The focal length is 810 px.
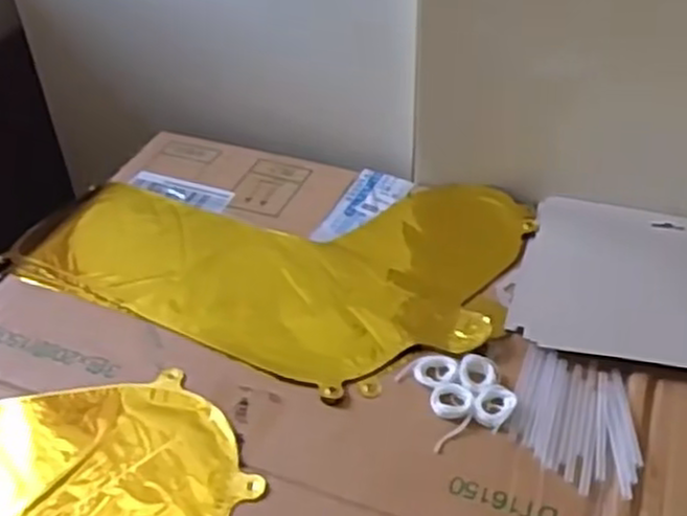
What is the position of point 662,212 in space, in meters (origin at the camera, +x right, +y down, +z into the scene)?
(0.271, -0.038, 0.681)

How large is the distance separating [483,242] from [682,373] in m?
0.188

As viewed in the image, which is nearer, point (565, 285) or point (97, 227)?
point (565, 285)

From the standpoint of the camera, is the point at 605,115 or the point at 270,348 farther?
the point at 605,115

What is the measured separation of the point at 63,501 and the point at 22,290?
221 mm

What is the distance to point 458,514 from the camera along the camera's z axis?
1.560ft

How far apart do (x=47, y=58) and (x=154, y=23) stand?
15.0cm

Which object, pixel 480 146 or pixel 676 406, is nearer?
pixel 676 406

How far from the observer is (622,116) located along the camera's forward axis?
2.280 feet

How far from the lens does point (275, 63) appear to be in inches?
45.06

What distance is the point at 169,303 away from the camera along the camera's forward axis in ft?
2.069

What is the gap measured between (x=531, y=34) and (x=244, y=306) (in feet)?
1.100

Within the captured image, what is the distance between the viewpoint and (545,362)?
1.838 ft

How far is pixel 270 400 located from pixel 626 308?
0.886 ft

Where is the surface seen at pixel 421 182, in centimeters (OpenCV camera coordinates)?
(7.3, -7.0, 74.4)

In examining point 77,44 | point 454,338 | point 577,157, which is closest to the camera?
point 454,338

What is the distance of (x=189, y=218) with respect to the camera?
2.322 feet

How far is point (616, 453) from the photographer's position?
502mm

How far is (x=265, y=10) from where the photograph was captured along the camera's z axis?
1.108 m

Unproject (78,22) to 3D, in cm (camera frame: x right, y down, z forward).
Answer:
(-32.6, -29.0, 100.2)

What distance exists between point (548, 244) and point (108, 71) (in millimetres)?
657

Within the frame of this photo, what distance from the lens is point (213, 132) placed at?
45.71 inches

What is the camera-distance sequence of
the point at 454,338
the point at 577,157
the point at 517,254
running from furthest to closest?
the point at 577,157, the point at 517,254, the point at 454,338
